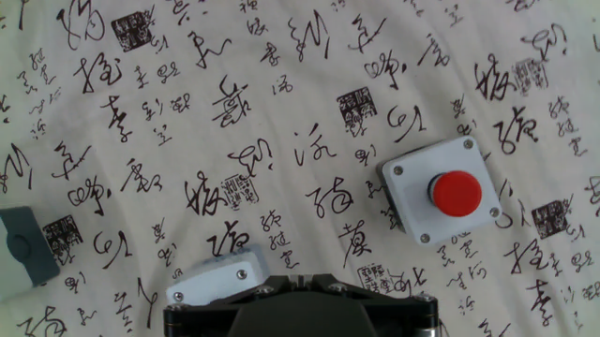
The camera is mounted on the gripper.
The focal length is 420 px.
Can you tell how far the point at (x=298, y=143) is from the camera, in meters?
0.400 m

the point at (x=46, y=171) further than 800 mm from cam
no

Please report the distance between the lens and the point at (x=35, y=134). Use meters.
0.397 m

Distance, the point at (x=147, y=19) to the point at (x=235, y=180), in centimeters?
17.1 cm

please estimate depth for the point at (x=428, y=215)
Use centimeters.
33.4 cm

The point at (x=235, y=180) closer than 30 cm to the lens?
no

